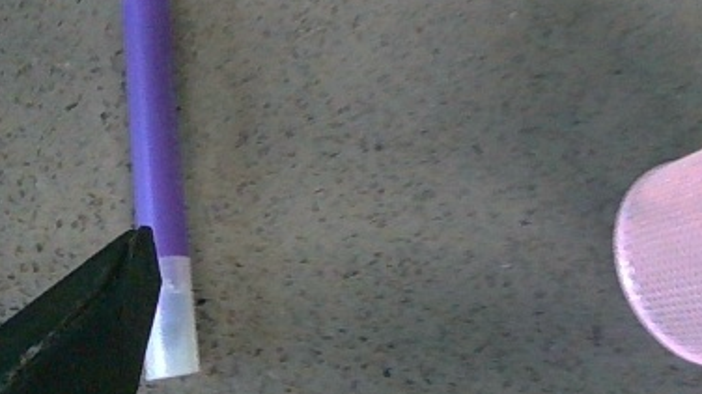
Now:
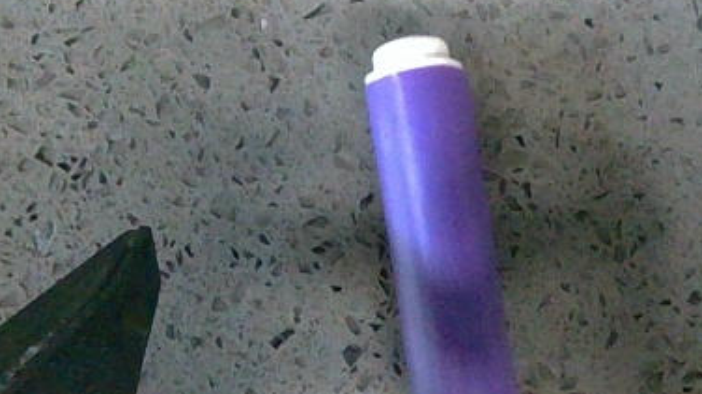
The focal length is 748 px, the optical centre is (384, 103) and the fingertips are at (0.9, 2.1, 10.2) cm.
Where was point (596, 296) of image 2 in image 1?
[221, 101]
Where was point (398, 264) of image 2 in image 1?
[129, 71]
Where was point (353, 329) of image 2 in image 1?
[106, 105]
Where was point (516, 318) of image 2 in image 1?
[183, 106]
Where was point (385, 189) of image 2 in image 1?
[127, 47]
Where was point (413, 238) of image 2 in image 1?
[139, 68]
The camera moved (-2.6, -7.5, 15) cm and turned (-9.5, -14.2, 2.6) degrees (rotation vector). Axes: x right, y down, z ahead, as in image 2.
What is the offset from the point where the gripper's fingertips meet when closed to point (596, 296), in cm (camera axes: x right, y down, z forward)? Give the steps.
In image 1: (221, 101)
Lens distortion: small
Corrected for the turn = (221, 101) rotated by (9.5, 14.2, -2.6) degrees = (406, -20)
Parallax in y = -20 - 296 = -316 px
Pixels from centre = -20 - 103 = -123 px
Depth = (focal length · move down - pixels from centre · move ahead) / parallax = (748 · (-7.5) - (-123) · 15) / (-316) = (-5610 - (-1845)) / (-316) = -3765 / (-316) = 11.9 cm
Right of the camera = (x - centre x) · depth / focal length = (596 - 384) · 11.9 / 748 = 3.4 cm
Down from the camera = (y - centre y) · depth / focal length = (296 - 103) · 11.9 / 748 = 3.1 cm
Offset = (right, down, depth) - fingertips = (3.4, 3.1, 11.9) - (0.9, 2.1, 10.2) = (2.5, 1.0, 1.7) cm
Between the fingers? maybe
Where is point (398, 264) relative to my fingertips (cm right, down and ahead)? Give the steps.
In image 1: (129, 71)
Lens distortion: small
Corrected for the turn = (129, 71) rotated by (9.5, 14.2, -2.6) degrees = (317, -44)
Parallax in y = -44 - 264 = -308 px
Pixels from centre = -44 - 103 = -147 px
Depth = (focal length · move down - pixels from centre · move ahead) / parallax = (748 · (-7.5) - (-147) · 15) / (-308) = (-5610 - (-2205)) / (-308) = -3405 / (-308) = 11.1 cm
Right of the camera = (x - centre x) · depth / focal length = (398 - 384) · 11.1 / 748 = 0.2 cm
Down from the camera = (y - centre y) · depth / focal length = (264 - 103) · 11.1 / 748 = 2.4 cm
Offset = (right, down, depth) - fingertips = (0.2, 2.4, 11.1) - (0.9, 2.1, 10.2) = (-0.7, 0.3, 0.9) cm
Between the fingers? maybe
